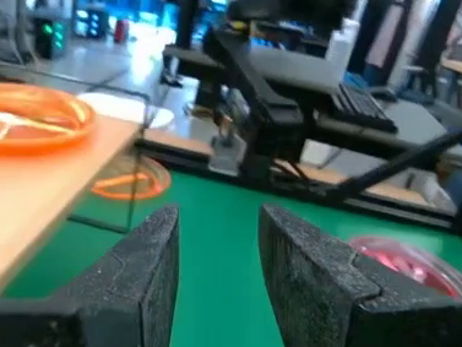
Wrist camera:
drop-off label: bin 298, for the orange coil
Please report the distance between the fingertips and the spot @ (5,117). (Unit: centimeters) Reply in plain English.
Answer:
Measured from the fingertips, the spot @ (5,117) is 32.4 centimeters away.
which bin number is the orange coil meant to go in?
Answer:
bin 298
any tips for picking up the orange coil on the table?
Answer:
grip all the strands together so it doesn't unravel
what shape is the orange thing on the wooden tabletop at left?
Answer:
It's a round, ring-like coil.
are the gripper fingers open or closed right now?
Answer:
open
